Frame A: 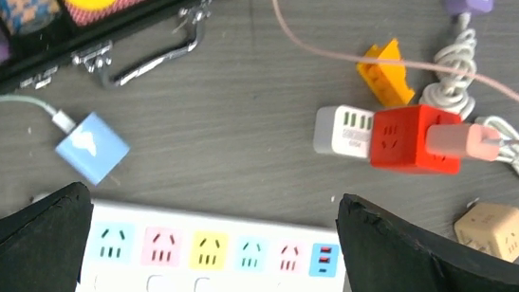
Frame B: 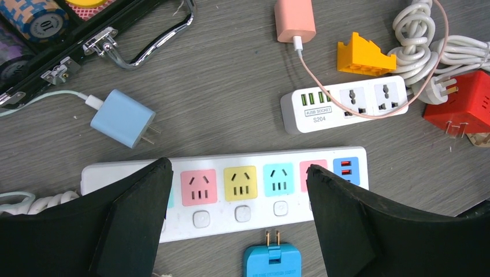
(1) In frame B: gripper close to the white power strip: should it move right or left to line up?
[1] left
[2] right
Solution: 2
